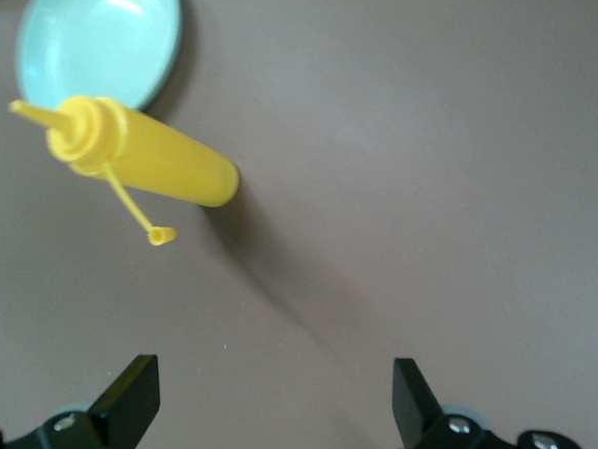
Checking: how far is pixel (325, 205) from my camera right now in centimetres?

~32.4 cm

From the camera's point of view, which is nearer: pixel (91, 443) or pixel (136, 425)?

pixel (91, 443)

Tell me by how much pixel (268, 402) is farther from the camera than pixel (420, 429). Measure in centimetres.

~21.0 cm

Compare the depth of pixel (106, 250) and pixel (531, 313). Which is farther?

pixel (106, 250)

